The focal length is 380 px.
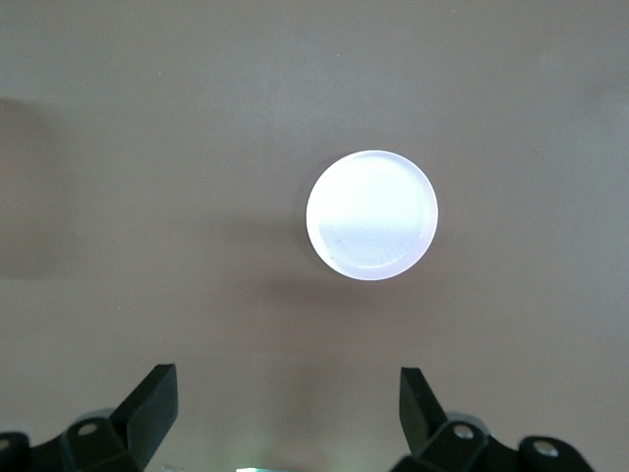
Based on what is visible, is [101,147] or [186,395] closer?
[101,147]

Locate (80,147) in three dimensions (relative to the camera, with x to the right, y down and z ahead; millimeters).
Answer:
(-331, -127, 526)

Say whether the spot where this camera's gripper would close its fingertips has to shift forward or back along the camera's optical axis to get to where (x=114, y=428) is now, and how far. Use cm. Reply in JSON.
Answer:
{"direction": "back", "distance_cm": 5.1}

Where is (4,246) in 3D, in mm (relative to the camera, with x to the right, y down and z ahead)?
(-462, 13, 557)

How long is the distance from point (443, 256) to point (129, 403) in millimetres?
507

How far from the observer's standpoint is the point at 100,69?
19.82 inches

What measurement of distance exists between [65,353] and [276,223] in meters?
0.398

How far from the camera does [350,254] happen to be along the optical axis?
55.5 cm

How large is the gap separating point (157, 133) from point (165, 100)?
45 millimetres

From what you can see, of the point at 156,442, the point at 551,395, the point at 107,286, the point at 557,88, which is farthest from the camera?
the point at 551,395

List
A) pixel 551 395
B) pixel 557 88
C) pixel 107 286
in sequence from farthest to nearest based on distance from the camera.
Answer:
pixel 551 395 > pixel 107 286 > pixel 557 88

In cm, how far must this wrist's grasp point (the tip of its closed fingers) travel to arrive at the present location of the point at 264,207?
40.0

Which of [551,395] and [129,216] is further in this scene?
[551,395]

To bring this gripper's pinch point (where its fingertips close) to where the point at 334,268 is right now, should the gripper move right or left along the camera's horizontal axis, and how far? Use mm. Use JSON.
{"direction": "right", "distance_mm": 36}

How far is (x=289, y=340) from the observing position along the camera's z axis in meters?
0.591

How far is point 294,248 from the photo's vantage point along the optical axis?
559 millimetres

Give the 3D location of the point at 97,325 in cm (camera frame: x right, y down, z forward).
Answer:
(-34.0, 13.7, 58.5)

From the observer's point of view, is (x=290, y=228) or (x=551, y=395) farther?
(x=551, y=395)

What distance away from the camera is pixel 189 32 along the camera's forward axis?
494 millimetres

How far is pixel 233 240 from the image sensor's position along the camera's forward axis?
556mm

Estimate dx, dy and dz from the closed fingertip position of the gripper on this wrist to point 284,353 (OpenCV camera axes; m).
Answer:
(-0.041, 0.122, 0.432)

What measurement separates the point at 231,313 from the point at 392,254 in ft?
0.849

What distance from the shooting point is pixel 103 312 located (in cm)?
58.0

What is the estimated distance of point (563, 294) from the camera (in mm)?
575

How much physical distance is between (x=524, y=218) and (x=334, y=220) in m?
0.276

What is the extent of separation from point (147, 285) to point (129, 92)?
0.275 metres

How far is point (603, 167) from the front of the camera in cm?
53.3
